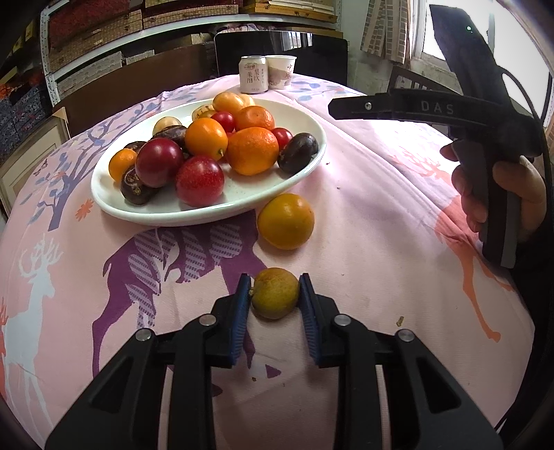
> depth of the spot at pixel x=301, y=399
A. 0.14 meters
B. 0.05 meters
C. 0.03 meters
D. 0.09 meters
D
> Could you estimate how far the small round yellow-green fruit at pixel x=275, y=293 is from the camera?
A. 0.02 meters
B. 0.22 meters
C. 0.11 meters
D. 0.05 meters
C
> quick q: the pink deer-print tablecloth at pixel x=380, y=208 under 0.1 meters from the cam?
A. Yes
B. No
B
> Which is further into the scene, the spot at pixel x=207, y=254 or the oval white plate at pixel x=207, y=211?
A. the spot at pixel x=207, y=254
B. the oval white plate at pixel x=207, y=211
A
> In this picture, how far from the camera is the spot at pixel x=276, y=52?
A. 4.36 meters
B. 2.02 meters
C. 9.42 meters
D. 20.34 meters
B
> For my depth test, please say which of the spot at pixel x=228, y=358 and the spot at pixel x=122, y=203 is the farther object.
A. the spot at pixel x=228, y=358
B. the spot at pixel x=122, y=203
B
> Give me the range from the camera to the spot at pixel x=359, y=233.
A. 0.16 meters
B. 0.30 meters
A
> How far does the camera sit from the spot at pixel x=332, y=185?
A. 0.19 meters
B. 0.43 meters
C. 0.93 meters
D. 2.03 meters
A
